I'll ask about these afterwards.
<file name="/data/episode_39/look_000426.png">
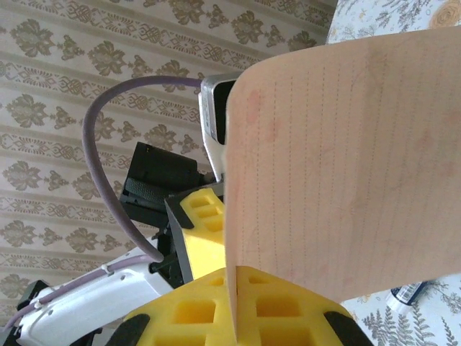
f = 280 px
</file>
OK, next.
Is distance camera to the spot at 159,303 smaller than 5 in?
yes
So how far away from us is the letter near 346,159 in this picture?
5.0 in
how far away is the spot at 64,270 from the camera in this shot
27.0 in
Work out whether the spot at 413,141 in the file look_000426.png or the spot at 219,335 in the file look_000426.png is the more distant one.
the spot at 413,141 in the file look_000426.png
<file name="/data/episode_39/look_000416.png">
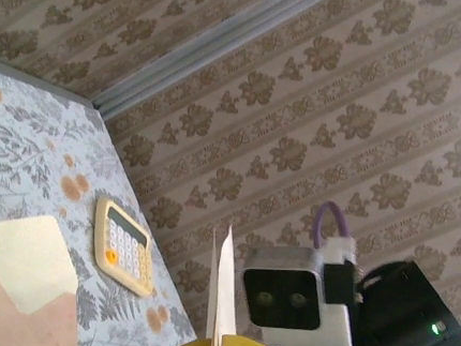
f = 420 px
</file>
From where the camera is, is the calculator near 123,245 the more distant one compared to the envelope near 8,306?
yes
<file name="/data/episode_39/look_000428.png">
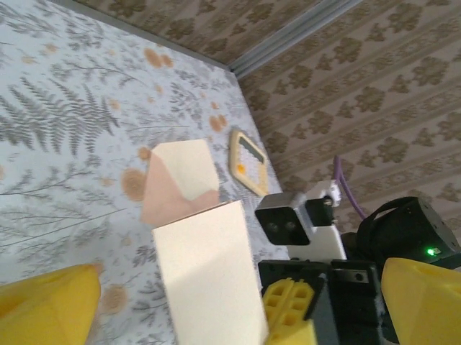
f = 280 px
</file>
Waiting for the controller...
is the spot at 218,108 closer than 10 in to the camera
no
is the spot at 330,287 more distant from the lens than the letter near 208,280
yes
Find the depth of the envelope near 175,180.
17.6 in
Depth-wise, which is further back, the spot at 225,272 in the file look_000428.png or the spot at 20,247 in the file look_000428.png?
the spot at 20,247 in the file look_000428.png
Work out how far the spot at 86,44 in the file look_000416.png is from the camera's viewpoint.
26.3 in
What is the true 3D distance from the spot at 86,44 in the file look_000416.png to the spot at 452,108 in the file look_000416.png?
24.8 in
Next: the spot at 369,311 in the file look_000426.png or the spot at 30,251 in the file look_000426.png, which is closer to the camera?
the spot at 369,311 in the file look_000426.png
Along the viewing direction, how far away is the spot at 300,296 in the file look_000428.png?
8.3 in
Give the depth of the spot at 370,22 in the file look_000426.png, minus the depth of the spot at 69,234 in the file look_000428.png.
7.0 in
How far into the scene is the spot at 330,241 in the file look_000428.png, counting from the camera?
9.3 in
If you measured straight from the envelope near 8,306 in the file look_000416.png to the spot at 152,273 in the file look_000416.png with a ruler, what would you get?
13.4 in
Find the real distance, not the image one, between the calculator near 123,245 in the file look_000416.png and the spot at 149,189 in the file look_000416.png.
10.4 in
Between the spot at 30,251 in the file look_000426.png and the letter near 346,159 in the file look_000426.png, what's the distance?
30.3 in
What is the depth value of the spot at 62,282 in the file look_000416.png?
18.3 in
